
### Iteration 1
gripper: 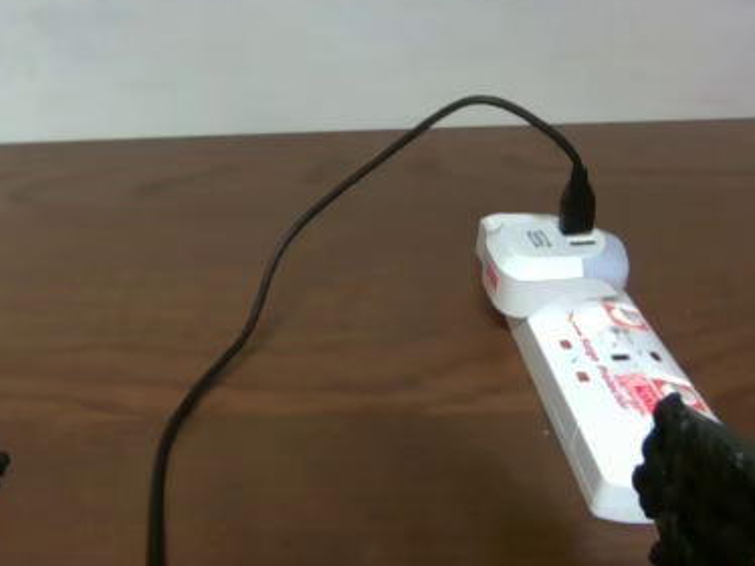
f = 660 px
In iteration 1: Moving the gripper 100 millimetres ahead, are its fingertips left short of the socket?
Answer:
yes
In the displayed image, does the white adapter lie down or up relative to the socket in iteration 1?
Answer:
up

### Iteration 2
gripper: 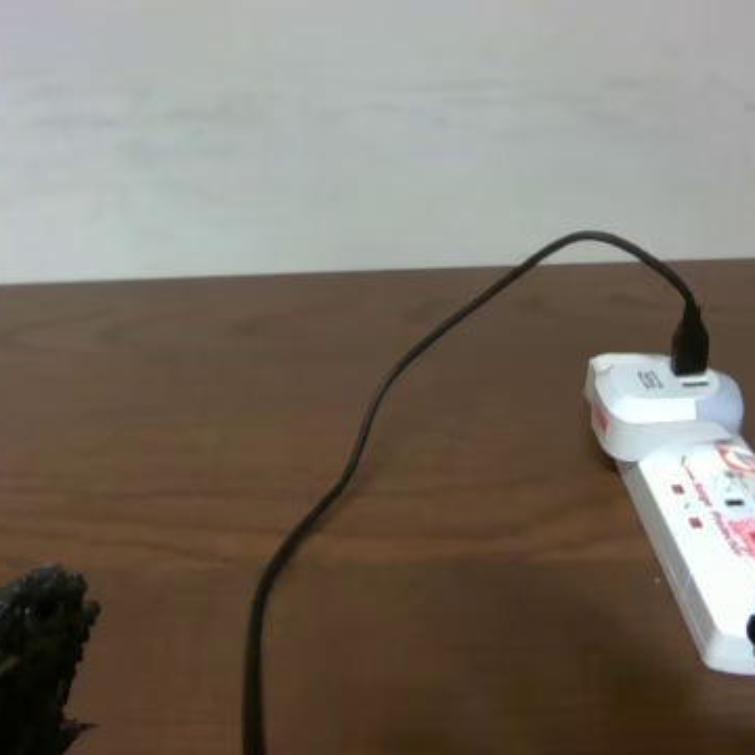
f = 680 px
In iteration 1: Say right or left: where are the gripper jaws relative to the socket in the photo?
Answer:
left
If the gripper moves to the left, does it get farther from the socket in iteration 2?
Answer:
yes
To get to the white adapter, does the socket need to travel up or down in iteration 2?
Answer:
up
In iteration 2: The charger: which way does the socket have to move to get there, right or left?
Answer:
left
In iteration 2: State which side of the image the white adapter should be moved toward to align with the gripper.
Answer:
left
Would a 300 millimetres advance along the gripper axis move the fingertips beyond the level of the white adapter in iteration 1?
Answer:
yes
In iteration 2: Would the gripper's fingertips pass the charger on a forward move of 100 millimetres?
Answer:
no
